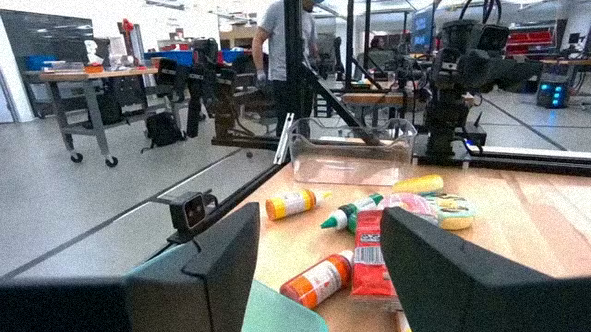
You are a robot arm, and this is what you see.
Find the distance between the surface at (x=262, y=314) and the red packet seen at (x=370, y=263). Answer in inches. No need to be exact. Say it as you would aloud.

five inches

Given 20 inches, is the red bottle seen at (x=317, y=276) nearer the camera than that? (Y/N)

Y

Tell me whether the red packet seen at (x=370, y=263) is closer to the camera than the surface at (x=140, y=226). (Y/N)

Y

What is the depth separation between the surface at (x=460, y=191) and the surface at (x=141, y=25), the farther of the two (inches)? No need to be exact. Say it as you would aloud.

one hundred sixty-seven inches

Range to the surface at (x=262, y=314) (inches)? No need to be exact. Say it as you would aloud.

nine inches

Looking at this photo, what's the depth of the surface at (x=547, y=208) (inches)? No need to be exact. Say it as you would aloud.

nineteen inches

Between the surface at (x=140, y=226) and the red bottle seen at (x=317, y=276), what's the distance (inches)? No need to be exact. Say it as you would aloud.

eighty-seven inches

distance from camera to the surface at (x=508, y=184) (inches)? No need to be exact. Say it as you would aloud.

twenty-three inches

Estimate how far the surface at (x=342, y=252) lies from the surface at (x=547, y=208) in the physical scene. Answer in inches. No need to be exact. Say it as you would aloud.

fifteen inches

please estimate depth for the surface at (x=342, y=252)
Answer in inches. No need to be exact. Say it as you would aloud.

fourteen inches

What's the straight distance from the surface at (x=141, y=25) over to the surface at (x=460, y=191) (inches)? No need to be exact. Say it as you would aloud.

two hundred twenty inches

